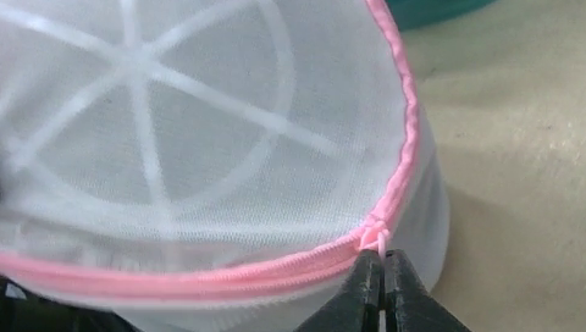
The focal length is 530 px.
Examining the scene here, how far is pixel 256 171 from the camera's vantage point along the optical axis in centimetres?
16.4

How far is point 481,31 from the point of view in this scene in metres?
0.348

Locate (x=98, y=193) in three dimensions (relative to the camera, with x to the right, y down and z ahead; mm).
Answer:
(-56, 8, 167)

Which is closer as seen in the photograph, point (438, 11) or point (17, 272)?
point (17, 272)

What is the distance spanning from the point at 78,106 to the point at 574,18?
0.278 metres

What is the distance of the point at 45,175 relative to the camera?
0.169 m

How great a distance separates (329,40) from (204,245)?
0.242 ft

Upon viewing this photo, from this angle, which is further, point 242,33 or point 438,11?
point 438,11

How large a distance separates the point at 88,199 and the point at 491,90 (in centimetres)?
24.8

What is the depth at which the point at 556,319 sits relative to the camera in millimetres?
243

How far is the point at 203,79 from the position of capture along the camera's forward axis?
0.553 feet

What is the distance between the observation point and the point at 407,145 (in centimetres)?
16.2

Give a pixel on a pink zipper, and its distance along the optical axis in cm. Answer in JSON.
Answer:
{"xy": [166, 282], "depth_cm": 15.7}

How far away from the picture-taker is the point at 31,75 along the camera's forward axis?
0.171 meters

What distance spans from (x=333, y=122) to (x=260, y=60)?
2.9 centimetres

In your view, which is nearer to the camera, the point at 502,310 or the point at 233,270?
the point at 233,270

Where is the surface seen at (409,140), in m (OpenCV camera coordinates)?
(0.036, -0.008, 0.162)

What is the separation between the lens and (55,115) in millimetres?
170
